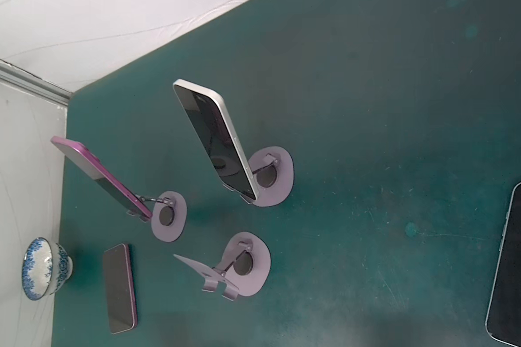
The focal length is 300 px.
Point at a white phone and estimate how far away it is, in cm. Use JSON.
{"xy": [201, 102], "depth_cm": 29.0}
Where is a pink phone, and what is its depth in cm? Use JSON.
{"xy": [74, 150], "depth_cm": 35.3}
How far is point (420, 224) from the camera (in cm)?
33.8
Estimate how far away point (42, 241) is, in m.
0.642
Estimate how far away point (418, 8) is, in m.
0.370
